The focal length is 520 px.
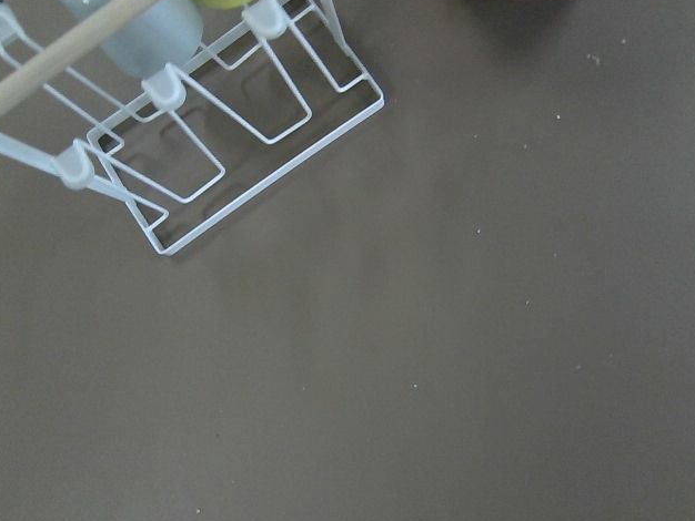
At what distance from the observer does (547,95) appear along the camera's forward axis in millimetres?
407

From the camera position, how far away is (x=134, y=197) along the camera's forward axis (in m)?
0.42

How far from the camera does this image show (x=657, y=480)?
369 millimetres

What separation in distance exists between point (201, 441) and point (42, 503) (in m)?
0.15

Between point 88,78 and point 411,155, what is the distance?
30.0cm

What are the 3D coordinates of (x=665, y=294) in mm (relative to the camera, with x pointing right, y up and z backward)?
(235, -25, -381)

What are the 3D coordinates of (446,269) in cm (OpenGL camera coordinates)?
(7.8, -0.7, -40.5)

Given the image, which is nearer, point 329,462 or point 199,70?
point 329,462

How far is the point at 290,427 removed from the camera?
0.41m

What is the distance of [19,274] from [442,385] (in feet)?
1.24

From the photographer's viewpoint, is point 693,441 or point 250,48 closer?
point 693,441

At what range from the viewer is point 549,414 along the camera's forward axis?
38.4 centimetres

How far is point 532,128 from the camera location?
0.41m

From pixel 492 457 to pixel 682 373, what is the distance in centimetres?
15.1

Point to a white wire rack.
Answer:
[213, 160]

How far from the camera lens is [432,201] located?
0.41 m

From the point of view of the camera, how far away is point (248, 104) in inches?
17.35

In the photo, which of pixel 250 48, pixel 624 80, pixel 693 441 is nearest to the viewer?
pixel 693 441
